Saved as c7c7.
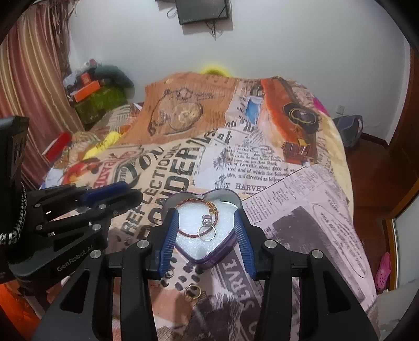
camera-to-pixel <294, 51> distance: 83.9 centimetres
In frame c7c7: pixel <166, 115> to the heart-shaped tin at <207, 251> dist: 51.1 centimetres
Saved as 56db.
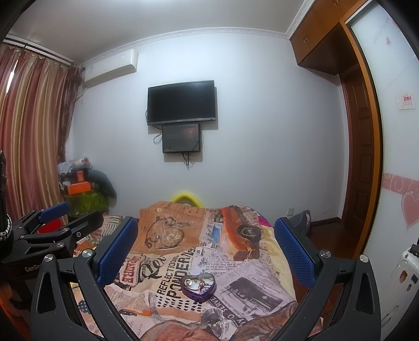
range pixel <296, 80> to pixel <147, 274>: 216.2 centimetres
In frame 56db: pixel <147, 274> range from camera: 46.0 centimetres
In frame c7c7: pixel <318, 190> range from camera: 20.3 centimetres
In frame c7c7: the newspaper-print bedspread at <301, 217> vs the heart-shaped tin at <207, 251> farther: the newspaper-print bedspread
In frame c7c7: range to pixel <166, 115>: 55.2 centimetres
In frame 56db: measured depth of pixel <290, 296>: 27.9 centimetres
